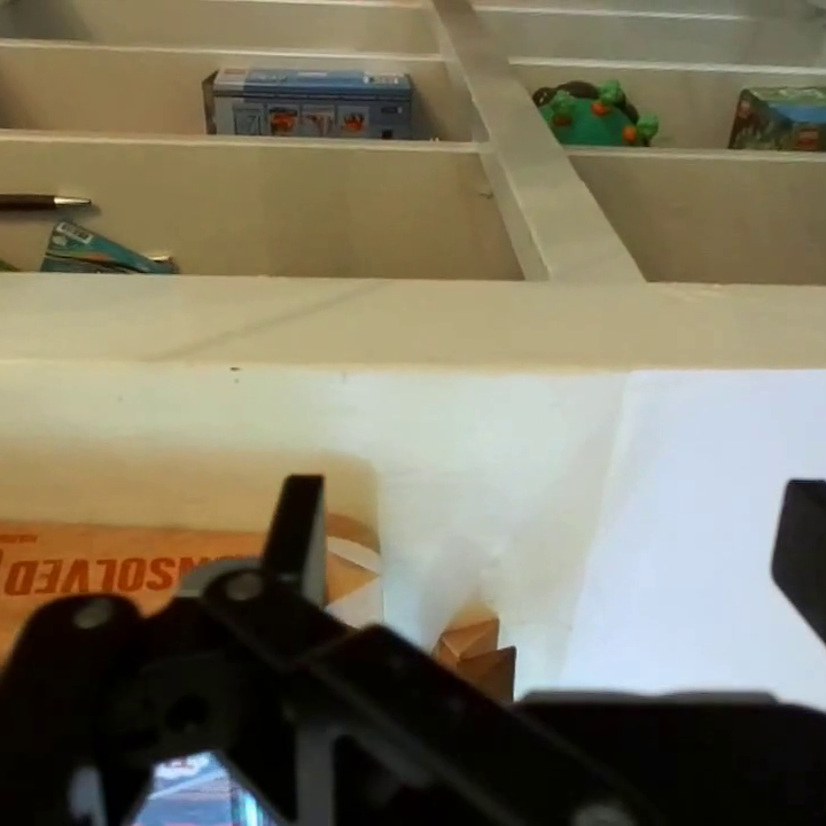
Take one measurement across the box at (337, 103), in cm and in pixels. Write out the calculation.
Actual size ≈ 19.9 cm
Edge pixels: (204, 99), (411, 106)
Size in the image = √((411 − 204)² + (106 − 99)²) = 207 px
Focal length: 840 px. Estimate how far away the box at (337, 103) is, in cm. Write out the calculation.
Depth = focal length × actual size / size in the image = 840 × 19.9 / 207 = 80.8 cm
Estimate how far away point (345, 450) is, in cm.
28.9
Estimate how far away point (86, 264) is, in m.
0.636
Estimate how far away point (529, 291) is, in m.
0.316
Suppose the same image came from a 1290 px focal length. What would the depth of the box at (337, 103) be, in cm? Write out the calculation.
Depth = focal length × actual size / size in the image = 1290 × 19.9 / 207 = 124.0 cm
